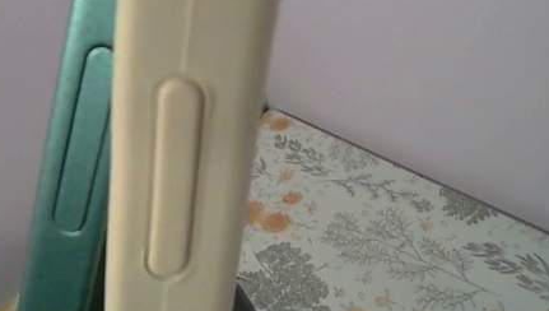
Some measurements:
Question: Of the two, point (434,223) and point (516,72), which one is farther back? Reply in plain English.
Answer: Point (434,223) lies farther out.

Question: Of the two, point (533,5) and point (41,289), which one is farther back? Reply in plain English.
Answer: Point (533,5) lies farther out.

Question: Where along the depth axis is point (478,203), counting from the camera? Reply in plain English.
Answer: Approximately 22.3 in.

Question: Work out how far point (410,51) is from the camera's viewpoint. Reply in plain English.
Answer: Point (410,51) sits about 20.2 in away.

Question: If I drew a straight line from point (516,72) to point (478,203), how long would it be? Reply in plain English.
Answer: I get 6.4 in.

